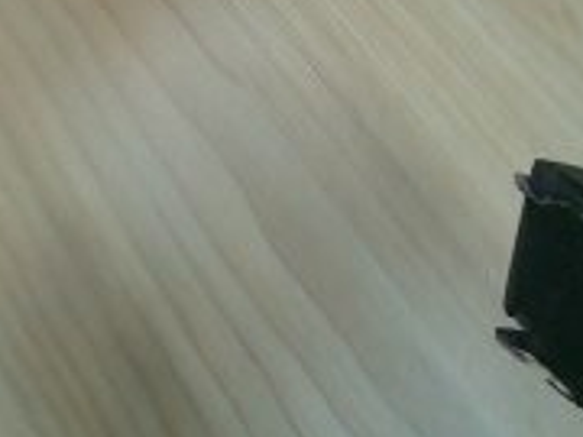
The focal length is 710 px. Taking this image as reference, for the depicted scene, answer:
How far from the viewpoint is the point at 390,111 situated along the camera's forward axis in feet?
0.616

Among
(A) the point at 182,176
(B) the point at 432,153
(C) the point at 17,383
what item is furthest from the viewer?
(B) the point at 432,153

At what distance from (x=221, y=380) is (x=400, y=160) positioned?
7.1cm

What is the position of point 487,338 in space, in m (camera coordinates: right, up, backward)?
(0.045, -0.028, -0.180)

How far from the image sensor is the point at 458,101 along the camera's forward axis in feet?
0.639

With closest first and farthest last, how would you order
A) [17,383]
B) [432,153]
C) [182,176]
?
[17,383] → [182,176] → [432,153]

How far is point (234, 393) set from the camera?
15.8cm

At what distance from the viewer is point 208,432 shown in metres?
0.154

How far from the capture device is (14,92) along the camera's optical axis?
0.159m

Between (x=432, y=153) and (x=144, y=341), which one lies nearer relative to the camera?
(x=144, y=341)

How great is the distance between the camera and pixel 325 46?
18.7 centimetres

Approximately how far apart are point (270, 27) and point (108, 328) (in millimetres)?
88

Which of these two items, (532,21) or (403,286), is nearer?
(403,286)

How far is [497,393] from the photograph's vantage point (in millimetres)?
177

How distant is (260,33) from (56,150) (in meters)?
0.062

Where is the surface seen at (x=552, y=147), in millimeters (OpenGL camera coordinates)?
(67, 19, -199)

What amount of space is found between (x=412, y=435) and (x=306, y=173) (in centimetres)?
6.4

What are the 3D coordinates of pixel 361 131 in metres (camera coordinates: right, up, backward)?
(0.017, 0.022, -0.184)

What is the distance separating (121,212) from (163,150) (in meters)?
0.019

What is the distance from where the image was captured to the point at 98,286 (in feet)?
0.506

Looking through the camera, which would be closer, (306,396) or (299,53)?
(306,396)

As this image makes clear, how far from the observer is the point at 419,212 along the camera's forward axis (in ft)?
0.599

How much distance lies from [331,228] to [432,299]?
0.094 ft
